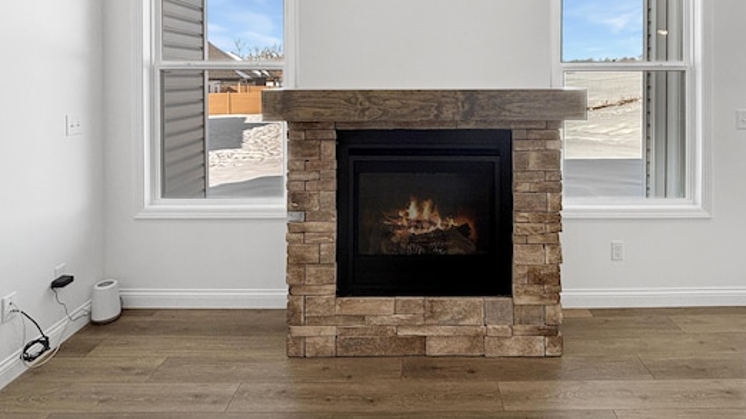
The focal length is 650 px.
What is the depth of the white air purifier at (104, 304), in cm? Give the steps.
Edges: (106, 279), (106, 323)
Physical span ≈ 23.8 cm
Span in pixels = 323 − 279 = 44 px
Depth = focal length × physical span / span in pixels = 650 × 23.8 / 44 = 351.6 cm
